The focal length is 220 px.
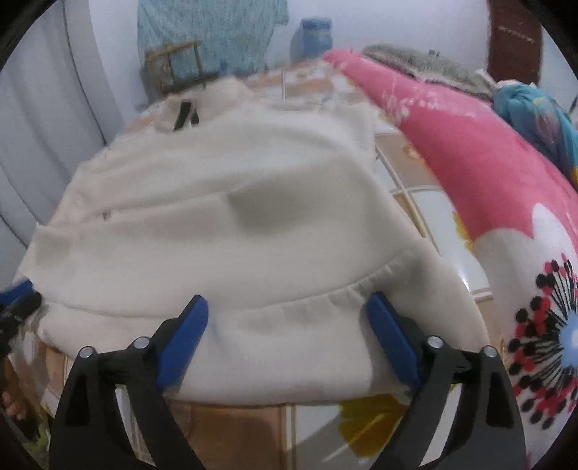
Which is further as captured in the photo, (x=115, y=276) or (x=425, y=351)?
(x=115, y=276)

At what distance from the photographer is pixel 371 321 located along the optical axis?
0.10 meters

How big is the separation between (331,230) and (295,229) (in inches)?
0.89

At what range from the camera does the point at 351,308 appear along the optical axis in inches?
4.25

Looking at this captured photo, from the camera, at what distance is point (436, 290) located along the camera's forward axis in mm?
87

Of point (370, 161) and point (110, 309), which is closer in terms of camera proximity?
point (110, 309)

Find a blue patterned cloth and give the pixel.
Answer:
[535,109]

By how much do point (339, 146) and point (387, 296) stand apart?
14.4 cm

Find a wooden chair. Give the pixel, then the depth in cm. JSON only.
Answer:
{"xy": [181, 65], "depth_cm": 147.1}

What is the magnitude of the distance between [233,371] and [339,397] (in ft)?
0.18

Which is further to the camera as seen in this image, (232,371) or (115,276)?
(115,276)

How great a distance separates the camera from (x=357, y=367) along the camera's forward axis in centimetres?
8.8

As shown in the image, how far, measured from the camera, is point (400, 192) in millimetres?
169

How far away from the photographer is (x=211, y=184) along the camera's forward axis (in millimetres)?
175

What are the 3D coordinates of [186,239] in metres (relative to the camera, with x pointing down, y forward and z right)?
(0.001, 0.150, -0.073)

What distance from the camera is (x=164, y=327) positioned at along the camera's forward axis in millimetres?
77

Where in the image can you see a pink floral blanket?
[488,174]

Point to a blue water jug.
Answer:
[311,36]

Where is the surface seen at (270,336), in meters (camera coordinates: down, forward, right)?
(0.050, 0.105, -0.008)

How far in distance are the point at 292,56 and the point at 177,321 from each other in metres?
2.33

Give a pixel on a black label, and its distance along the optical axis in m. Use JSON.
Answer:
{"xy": [184, 116], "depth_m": 0.297}

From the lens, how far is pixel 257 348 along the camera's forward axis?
0.330 feet
